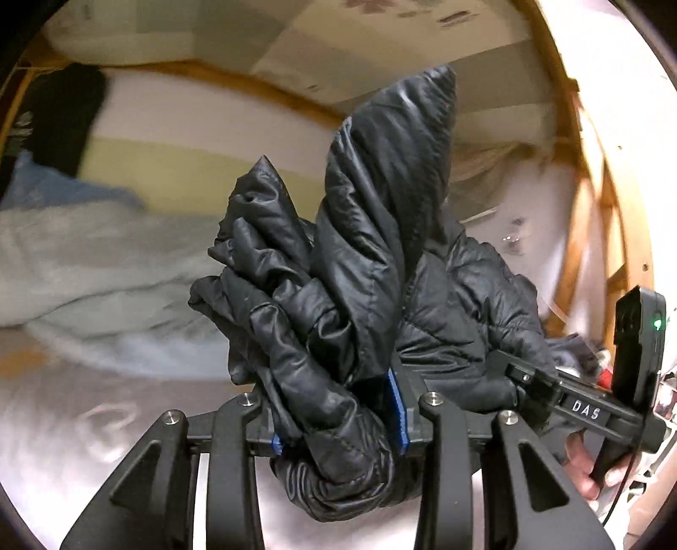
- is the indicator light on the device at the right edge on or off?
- on, glowing green
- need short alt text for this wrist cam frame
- Gripper holding a bunched-up black puffer jacket
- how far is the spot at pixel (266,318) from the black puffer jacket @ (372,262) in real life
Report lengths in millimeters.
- 48 mm
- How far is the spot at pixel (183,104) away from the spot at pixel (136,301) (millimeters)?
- 776 mm
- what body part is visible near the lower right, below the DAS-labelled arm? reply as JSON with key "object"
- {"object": "human hand"}
